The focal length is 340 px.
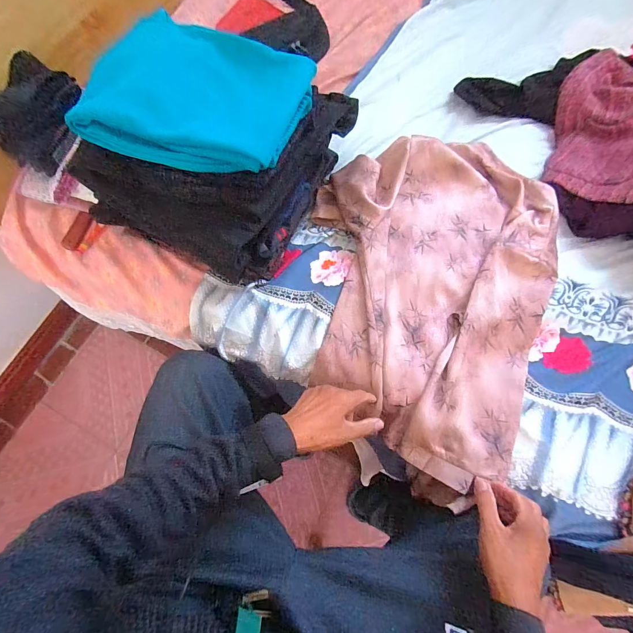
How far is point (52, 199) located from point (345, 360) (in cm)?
57.1

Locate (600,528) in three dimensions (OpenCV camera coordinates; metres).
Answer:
(0.427, 0.321, 0.528)

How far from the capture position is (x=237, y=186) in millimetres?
498

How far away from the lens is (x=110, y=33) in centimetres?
66.0

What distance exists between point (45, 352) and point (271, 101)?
3.306ft

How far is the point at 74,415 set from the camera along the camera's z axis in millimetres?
971

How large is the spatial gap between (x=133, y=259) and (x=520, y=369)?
0.711m

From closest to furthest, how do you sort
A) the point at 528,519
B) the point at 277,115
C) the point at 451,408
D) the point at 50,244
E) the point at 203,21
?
1. the point at 528,519
2. the point at 277,115
3. the point at 451,408
4. the point at 50,244
5. the point at 203,21

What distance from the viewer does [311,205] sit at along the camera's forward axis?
27.10 inches

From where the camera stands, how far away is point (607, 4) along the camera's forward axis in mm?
879

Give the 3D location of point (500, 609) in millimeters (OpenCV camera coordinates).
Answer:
(200, 321, 376)

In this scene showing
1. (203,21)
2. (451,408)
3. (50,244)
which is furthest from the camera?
(203,21)

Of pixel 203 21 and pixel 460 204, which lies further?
pixel 203 21

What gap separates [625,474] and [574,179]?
0.509 meters

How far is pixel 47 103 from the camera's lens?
1.688 feet

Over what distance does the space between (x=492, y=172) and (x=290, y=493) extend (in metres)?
0.900

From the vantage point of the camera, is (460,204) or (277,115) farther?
(460,204)

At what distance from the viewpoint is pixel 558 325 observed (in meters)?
0.614

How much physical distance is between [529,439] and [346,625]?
374 mm

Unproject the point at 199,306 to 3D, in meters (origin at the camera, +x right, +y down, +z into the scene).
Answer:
(-0.212, -0.016, 0.606)

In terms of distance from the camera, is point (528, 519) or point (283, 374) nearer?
point (528, 519)

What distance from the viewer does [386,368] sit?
55.3 cm

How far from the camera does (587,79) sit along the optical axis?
0.692 m
